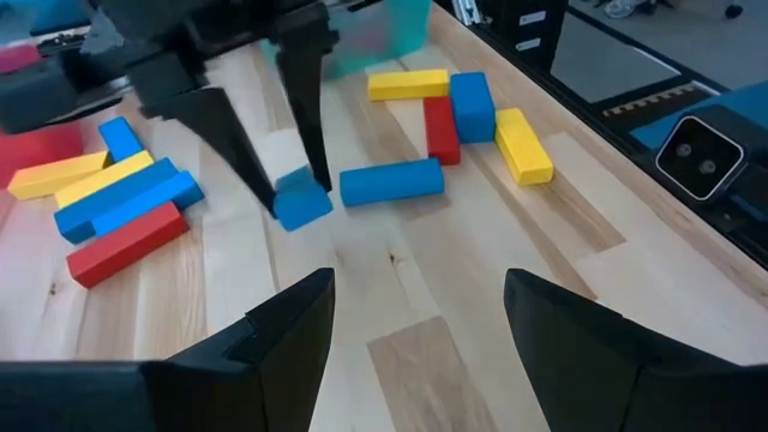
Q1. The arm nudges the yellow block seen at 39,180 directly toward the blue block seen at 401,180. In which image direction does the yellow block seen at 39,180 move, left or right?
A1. right

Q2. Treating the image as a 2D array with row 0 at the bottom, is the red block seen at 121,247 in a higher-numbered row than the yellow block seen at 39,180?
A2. no

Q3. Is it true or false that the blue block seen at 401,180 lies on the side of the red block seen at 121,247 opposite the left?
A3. true

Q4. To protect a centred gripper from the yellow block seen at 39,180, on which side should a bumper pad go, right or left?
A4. left

